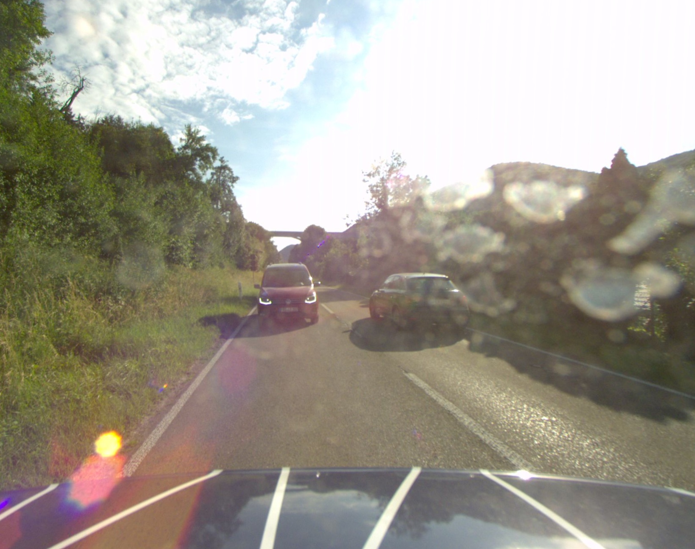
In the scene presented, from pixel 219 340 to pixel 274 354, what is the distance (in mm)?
1943

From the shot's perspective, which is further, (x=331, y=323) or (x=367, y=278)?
(x=367, y=278)

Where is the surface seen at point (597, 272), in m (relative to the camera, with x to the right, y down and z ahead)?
(6.87, -0.06, 12.23)

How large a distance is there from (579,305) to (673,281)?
92.3 inches

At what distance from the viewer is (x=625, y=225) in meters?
10.9

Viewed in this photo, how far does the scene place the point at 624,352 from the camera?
10.3 meters

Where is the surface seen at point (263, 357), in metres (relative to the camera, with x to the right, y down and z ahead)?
(-1.69, 1.61, 7.34)

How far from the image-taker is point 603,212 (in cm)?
1115

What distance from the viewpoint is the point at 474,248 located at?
1783cm

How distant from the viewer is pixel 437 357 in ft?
24.9

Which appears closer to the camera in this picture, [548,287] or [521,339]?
[521,339]

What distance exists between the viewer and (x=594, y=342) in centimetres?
1123

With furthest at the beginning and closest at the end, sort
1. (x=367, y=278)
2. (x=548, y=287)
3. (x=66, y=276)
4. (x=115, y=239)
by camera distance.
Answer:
(x=367, y=278) → (x=548, y=287) → (x=115, y=239) → (x=66, y=276)

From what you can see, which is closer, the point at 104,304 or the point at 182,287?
the point at 104,304

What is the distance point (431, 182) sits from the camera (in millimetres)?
40380

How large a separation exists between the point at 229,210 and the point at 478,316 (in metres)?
36.5

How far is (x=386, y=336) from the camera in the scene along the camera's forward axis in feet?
31.8

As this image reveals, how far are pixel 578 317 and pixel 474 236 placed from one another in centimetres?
601

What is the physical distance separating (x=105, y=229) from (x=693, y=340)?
50.7 feet

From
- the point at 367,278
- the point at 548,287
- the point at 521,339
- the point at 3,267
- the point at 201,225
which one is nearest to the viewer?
the point at 3,267

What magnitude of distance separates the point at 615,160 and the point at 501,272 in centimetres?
565

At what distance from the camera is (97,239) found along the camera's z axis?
11.2 meters

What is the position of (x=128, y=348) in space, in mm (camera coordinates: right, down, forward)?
(-3911, 1317, 6315)
